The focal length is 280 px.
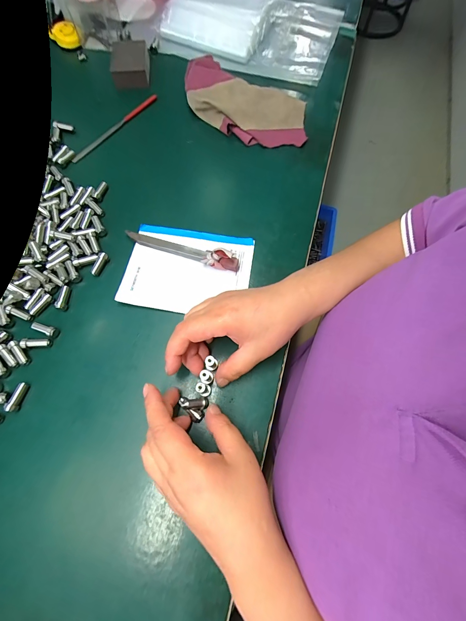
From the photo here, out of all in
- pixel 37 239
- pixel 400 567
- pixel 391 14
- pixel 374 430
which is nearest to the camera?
pixel 400 567

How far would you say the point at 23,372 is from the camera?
11.12 inches

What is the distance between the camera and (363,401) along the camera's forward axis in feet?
0.63

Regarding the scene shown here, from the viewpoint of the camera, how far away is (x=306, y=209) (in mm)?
347

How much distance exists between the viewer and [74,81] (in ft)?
1.46

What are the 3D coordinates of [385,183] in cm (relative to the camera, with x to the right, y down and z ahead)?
(83.5, -69.9, 154.6)

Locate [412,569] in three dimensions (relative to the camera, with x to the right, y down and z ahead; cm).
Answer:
(8.7, 12.5, 13.6)

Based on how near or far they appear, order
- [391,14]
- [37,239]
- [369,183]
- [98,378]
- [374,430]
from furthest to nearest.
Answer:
[391,14]
[369,183]
[37,239]
[98,378]
[374,430]

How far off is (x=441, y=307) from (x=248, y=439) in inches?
7.50

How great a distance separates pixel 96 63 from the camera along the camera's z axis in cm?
45.5

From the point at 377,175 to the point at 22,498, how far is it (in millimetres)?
1816

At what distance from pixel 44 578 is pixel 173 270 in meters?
0.29

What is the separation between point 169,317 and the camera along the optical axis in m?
0.30

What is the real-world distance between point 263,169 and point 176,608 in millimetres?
457

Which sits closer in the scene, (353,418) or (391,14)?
(353,418)

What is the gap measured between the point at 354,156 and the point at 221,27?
1.20 m

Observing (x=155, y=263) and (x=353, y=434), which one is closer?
(x=353, y=434)

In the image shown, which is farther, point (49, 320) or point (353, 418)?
point (49, 320)

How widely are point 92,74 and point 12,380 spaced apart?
1.568 ft

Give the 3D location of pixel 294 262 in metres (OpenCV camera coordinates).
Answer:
(0.071, -0.056, 0.328)

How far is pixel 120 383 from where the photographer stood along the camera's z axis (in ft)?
0.95

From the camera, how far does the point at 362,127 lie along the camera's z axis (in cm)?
125.6

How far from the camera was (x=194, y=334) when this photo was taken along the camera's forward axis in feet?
0.78
